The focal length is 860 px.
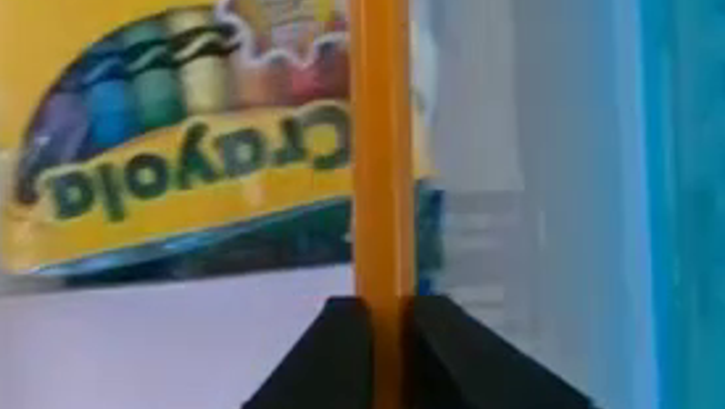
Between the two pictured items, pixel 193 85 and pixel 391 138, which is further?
pixel 193 85

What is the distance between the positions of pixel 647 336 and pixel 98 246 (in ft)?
0.359

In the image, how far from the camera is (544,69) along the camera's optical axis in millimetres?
173

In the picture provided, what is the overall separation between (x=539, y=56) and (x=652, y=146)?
0.096 feet

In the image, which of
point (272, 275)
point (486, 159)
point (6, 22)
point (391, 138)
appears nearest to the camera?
point (391, 138)

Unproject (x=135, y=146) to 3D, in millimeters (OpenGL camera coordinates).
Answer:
(-36, 9, -134)

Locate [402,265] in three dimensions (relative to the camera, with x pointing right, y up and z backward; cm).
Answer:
(0.5, -0.7, -10.6)

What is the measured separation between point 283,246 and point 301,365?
2.46 inches

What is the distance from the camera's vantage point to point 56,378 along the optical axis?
0.153 metres

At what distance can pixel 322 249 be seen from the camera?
0.482ft

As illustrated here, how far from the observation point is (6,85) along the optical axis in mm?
133

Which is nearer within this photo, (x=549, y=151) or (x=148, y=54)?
(x=148, y=54)

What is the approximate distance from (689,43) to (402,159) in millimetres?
96

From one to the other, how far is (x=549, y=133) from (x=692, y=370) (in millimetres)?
57

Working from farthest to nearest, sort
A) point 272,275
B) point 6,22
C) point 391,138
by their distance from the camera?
1. point 272,275
2. point 6,22
3. point 391,138

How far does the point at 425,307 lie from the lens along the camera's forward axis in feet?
0.340

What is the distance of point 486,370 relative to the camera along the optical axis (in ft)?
0.280

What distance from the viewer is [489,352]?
90 mm

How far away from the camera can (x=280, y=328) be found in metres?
0.154

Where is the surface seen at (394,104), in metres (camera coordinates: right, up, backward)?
(0.004, 0.012, -0.107)

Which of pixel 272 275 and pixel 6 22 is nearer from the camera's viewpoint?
pixel 6 22

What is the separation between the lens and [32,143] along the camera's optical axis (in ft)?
0.438

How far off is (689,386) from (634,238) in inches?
1.31
